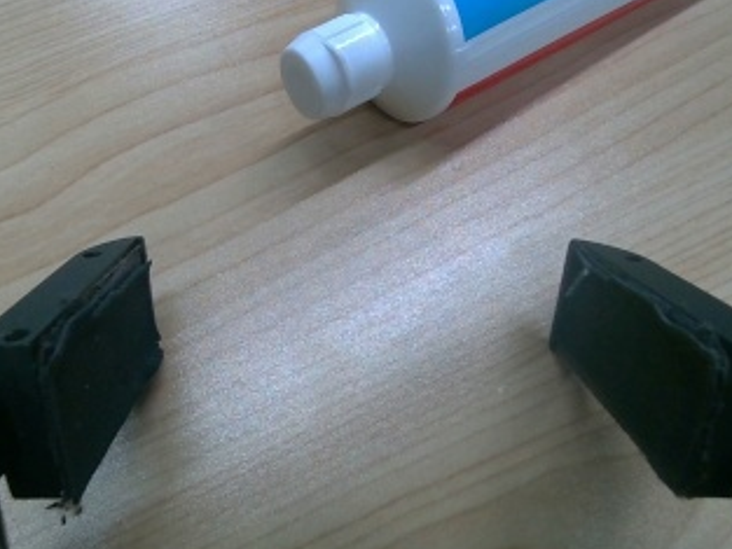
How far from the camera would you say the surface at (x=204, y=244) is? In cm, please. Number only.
11.2

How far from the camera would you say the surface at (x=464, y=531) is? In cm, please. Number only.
9.6

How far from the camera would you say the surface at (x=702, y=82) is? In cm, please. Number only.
14.8

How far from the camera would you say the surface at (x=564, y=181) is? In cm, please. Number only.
12.9

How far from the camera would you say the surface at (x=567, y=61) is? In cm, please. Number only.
14.6

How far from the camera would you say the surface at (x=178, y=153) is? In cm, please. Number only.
12.1

